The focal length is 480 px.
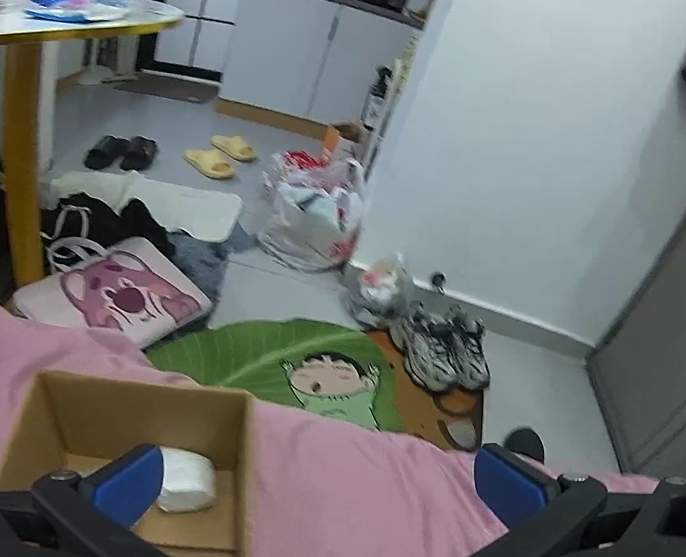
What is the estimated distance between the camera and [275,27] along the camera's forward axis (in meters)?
2.06

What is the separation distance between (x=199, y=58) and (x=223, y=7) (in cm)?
35.9

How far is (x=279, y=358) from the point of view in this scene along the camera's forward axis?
3.571 ft

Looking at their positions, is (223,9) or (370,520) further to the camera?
(223,9)

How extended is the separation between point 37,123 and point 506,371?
52.83 inches

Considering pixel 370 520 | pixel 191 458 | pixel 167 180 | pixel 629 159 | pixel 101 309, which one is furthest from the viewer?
pixel 167 180

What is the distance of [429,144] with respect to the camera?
118.6 cm

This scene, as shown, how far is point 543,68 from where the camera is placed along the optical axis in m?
1.03

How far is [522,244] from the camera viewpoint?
4.293ft

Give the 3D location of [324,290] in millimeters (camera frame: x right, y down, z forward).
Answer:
(-53, 35, 1352)

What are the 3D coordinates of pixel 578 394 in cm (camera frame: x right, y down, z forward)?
(75.8, 35.0, 135.1)

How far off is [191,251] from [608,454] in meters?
1.36

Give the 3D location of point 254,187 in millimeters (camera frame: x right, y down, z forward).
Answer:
(-320, -341, 1709)

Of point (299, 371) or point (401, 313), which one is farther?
point (401, 313)

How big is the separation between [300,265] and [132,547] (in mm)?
1319

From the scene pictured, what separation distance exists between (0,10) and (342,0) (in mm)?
1822

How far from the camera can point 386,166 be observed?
4.053 ft

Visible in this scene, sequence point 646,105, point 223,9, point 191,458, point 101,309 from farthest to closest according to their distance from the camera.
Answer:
point 223,9, point 646,105, point 101,309, point 191,458

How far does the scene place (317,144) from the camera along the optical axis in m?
2.25

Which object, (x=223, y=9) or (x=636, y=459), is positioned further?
(x=223, y=9)

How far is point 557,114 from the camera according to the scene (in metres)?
1.09

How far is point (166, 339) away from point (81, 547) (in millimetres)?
1004

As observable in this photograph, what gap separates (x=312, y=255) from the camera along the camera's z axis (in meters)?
1.36
